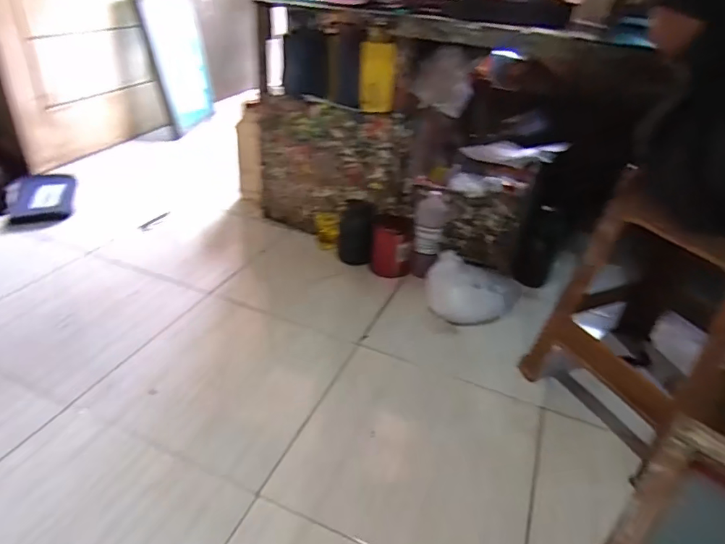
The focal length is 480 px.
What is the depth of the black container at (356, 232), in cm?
133.1
